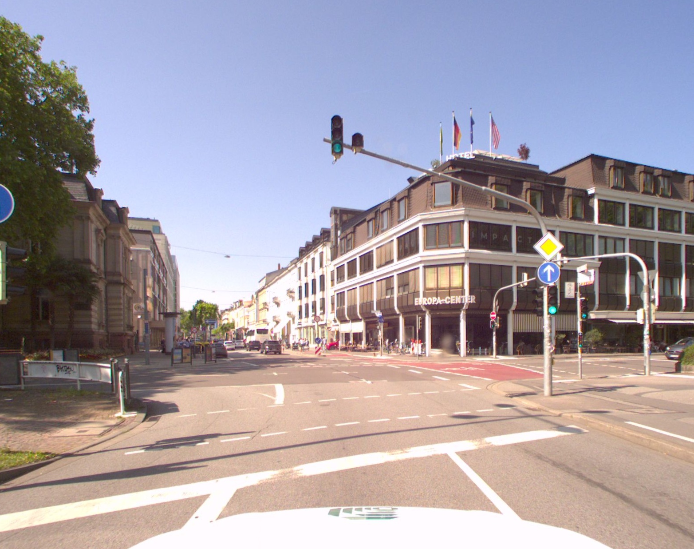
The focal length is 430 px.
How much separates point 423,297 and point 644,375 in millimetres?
18820

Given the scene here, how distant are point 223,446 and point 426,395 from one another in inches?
265

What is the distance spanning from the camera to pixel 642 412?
26.7 ft

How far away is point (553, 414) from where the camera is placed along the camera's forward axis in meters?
8.71

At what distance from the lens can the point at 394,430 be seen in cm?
703

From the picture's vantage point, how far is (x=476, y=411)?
910 centimetres

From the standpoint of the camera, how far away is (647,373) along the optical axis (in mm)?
17326

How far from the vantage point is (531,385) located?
45.5ft

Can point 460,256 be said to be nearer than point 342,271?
Yes

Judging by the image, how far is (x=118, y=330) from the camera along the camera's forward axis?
3972 centimetres

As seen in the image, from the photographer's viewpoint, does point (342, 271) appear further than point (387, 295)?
Yes

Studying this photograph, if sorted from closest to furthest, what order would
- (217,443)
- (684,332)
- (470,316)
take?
(217,443)
(470,316)
(684,332)

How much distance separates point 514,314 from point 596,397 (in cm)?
2582

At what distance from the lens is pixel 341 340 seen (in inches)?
2168

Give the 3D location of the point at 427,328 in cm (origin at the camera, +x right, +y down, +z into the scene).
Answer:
(665, 438, 3469)

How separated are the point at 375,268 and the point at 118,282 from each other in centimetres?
2415

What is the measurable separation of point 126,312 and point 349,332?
2836 cm

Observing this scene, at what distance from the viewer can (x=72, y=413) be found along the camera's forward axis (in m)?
9.32

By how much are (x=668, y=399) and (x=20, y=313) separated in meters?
39.1

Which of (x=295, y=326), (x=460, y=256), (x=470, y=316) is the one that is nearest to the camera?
(x=460, y=256)

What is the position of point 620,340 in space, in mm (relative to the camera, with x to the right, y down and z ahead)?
(25377, 6032, 38817)

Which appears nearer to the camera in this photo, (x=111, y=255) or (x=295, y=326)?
(x=111, y=255)

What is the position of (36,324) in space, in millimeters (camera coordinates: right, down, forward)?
(-23158, 3747, 32564)
